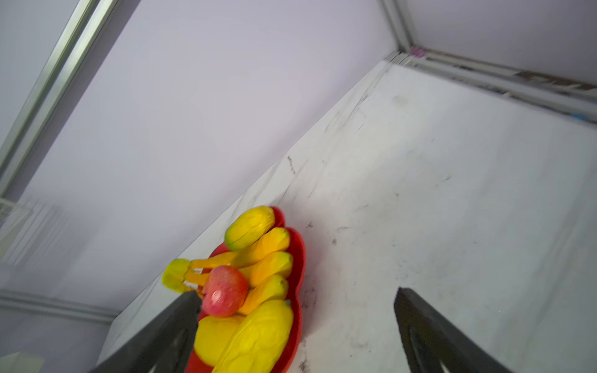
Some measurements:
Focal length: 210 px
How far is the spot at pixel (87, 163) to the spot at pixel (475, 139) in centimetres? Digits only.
68.7

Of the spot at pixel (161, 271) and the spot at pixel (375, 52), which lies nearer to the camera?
spot at pixel (375, 52)

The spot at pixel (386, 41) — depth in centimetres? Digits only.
45.2

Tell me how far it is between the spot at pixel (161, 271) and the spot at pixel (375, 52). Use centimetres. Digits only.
85.2

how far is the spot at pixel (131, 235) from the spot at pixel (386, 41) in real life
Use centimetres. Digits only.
78.9

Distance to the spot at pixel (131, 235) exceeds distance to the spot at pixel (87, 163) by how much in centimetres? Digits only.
13.1

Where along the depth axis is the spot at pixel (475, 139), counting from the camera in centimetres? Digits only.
23.8

